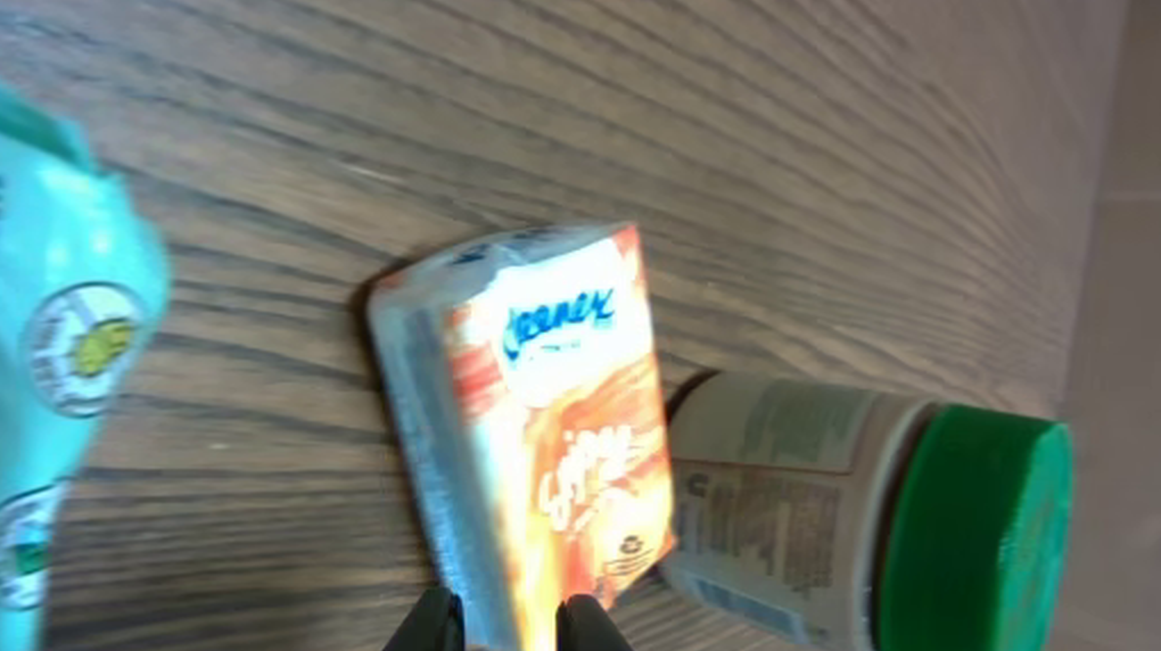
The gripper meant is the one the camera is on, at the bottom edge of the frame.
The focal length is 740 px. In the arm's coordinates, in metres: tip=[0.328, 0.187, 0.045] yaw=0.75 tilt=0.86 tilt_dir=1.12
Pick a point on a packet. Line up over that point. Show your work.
Packet: at (513, 319)
Going straight down, the gripper lands at: (313, 530)
Offset right in the picture ≈ 0.021 m
Offset up in the picture ≈ 0.038 m
Picture right, in the arm's axes = (cos(yaw), sin(yaw)) = (cos(0.75), sin(0.75)) = (0.732, 0.682)
Picture up, in the arm's axes = (-sin(yaw), cos(yaw)) = (-0.682, 0.732)
Move = offset right * picture right + offset up * picture up = 0.021 * (0.732, 0.682) + 0.038 * (-0.682, 0.732) = (-0.011, 0.042) m
Goal = tip + move = (0.328, 0.187) + (-0.011, 0.042) = (0.317, 0.229) m
Length of the move = sqrt((-0.011)^2 + 0.042^2) = 0.043 m
Already lined up (within 0.02 m)? 0.043 >= 0.02, so no
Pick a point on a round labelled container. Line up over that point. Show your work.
Round labelled container: at (873, 513)
Going straight down, the gripper lands at: (313, 530)
Offset right in the picture ≈ 0.095 m
Offset up in the picture ≈ -0.007 m (measured in the arm's xy plane; from this camera angle, the point appears above the landing spot)
Picture right, in the arm's axes = (cos(yaw), sin(yaw)) = (cos(0.75), sin(0.75)) = (0.732, 0.682)
Picture up, in the arm's axes = (-sin(yaw), cos(yaw)) = (-0.682, 0.732)
Move = offset right * picture right + offset up * picture up = 0.095 * (0.732, 0.682) + (-0.007) * (-0.682, 0.732) = (0.074, 0.060) m
Goal = tip + move = (0.328, 0.187) + (0.074, 0.060) = (0.402, 0.247) m
Length of the move = sqrt(0.074^2 + 0.060^2) = 0.095 m
Already lined up (within 0.02 m)? 0.095 >= 0.02, so no
